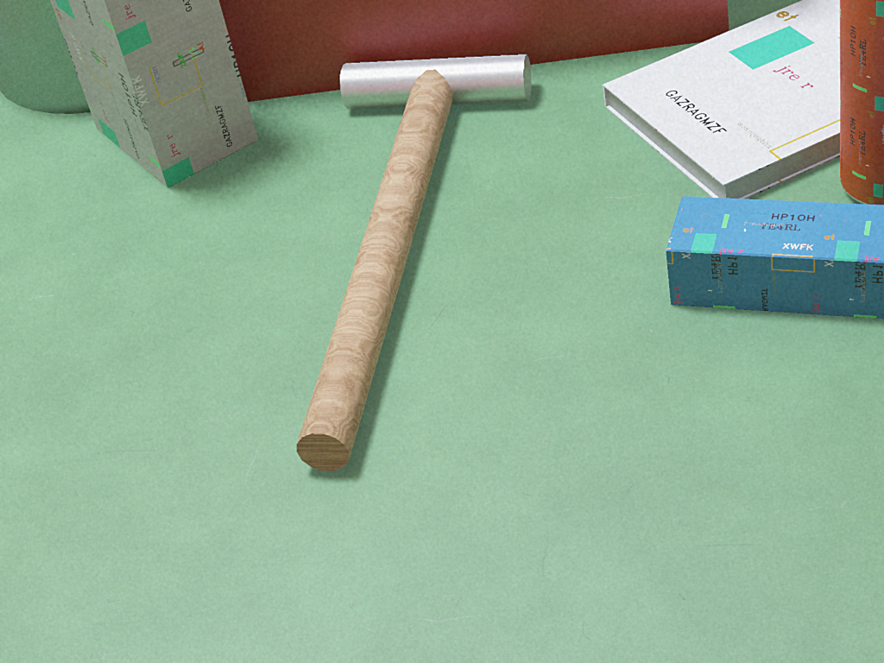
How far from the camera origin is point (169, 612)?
27.56 inches

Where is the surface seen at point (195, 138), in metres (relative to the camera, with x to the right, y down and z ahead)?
(-0.143, -0.112, 0.941)

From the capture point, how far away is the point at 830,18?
36.96 inches

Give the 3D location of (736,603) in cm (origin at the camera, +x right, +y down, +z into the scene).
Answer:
(11.9, 11.0, 65.4)

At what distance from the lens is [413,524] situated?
716 millimetres

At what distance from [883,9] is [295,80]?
0.38m

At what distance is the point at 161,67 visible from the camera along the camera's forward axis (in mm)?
905

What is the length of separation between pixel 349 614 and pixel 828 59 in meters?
0.43

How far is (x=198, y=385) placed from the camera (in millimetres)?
810

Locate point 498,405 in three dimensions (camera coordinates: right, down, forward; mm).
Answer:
(27, 35, 764)

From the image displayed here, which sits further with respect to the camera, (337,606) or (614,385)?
(614,385)

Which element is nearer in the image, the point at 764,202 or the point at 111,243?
the point at 764,202

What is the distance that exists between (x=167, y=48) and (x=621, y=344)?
1.028 feet

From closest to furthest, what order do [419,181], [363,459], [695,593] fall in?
1. [695,593]
2. [363,459]
3. [419,181]

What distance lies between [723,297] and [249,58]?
35.4 centimetres

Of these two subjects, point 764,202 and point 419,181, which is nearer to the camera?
point 764,202

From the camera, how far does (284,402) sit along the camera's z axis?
0.79 meters

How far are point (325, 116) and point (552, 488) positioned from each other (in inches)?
13.63

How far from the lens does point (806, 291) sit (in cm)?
76.6

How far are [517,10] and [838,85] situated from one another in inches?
7.65

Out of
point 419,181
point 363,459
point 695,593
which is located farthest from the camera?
point 419,181

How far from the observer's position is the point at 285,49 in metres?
0.98

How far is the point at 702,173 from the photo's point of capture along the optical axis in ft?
2.82
